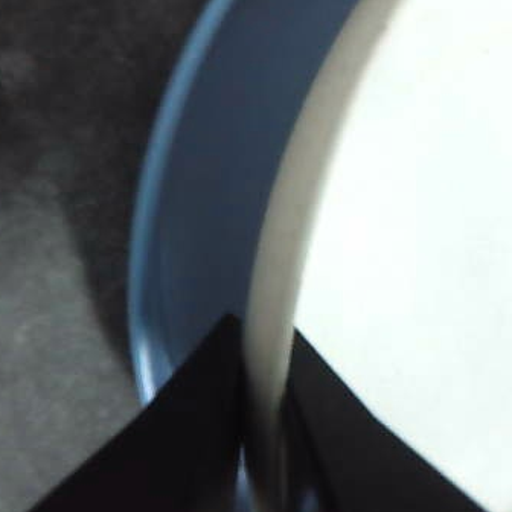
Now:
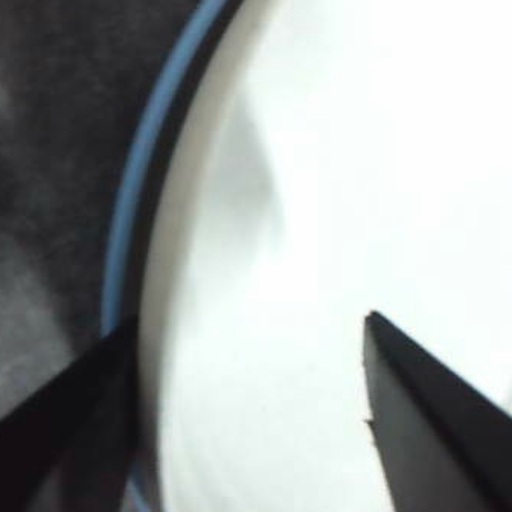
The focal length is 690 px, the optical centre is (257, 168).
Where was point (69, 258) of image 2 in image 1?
[87, 224]
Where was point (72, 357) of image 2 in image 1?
[88, 320]
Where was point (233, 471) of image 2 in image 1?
hidden
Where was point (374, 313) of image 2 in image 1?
moved
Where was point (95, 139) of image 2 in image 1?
[114, 109]
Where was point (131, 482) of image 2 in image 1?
on the gripper
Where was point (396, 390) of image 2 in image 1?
on the gripper
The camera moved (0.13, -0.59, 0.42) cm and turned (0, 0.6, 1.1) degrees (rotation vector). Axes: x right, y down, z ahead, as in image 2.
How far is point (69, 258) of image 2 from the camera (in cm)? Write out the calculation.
Match in image 1: (87, 224)
Lens distortion: small
Without the rotation = (87, 224) rotated by (0, -0.6, -1.1) degrees = (80, 227)
Parallax in y = 227 − 258 = -31 px
Pixels from centre = 227 − 168 = 59 px
Depth = (focal length × move down − pixels from centre × move ahead) / parallax = (690 × (-0.59) − 59 × 0.42) / (-31) = (-407.1 − 24.78) / (-31) = -431.88 / (-31) = 13.9 cm
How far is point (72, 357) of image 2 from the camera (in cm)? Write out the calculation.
Match in image 1: (88, 320)
Lens distortion: small
Without the rotation = (88, 320) rotated by (0, -0.6, -1.1) degrees = (83, 324)
Parallax in y = 324 − 357 = -33 px
Pixels from centre = 324 − 168 = 156 px
Depth = (focal length × move down − pixels from centre × move ahead) / parallax = (690 × (-0.59) − 156 × 0.42) / (-33) = (-407.1 − 65.52) / (-33) = -472.62 / (-33) = 14.3 cm
